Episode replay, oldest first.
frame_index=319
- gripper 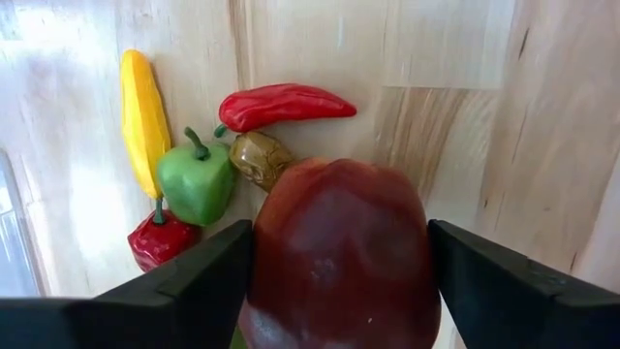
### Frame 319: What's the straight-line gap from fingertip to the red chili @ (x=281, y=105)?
2.1 inches.

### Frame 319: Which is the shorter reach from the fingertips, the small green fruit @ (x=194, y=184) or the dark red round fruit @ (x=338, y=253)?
The dark red round fruit.

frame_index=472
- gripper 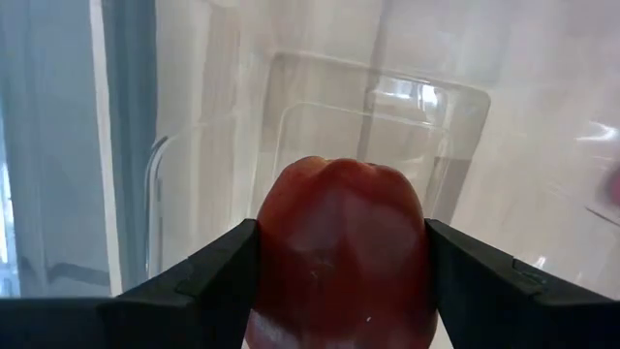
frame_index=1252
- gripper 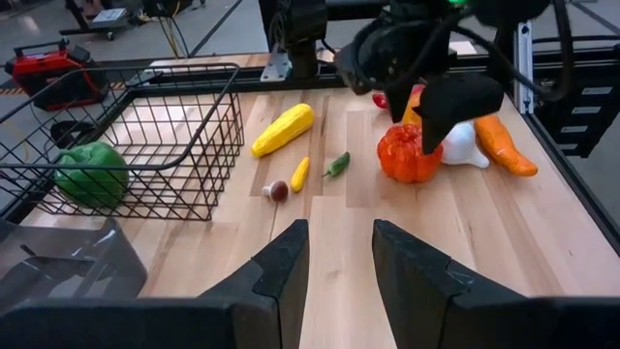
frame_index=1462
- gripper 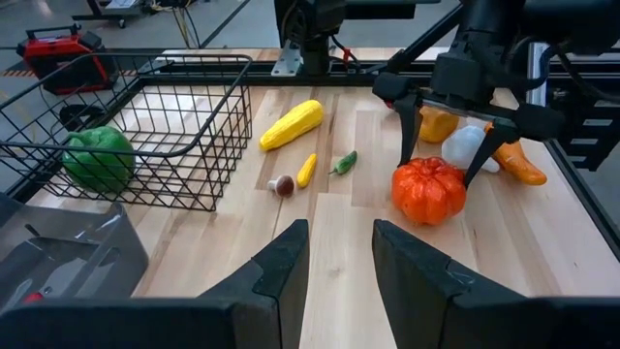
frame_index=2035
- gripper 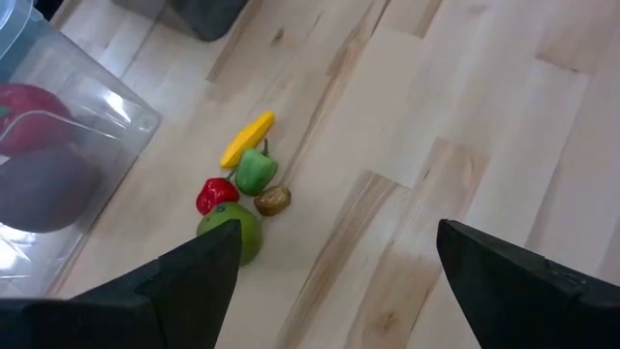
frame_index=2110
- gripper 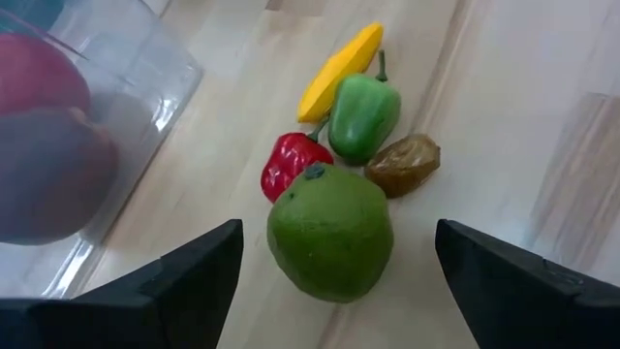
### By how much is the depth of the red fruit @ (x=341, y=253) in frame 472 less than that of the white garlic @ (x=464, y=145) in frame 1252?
12.3 inches.

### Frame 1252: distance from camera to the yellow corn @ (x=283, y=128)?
18.9 inches.

